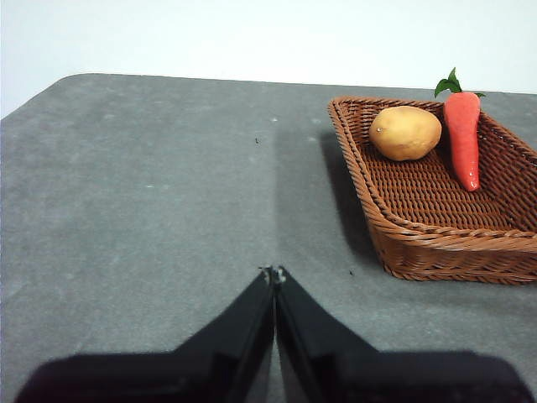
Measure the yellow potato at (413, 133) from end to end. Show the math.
True span ≈ 8.0 cm
Edges: (369, 133), (440, 133)
Span in the image = 440 - 369 = 71 px
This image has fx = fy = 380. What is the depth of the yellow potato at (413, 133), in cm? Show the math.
Depth = focal length · true span / span in the image = 380 · 8.0 / 71 = 42.8 cm
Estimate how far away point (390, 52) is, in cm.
71.5
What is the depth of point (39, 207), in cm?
34.5
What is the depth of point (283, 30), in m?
0.682
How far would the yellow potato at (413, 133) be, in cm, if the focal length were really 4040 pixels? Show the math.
Depth = focal length · true span / span in the image = 4040 · 8.0 / 71 = 455.2 cm
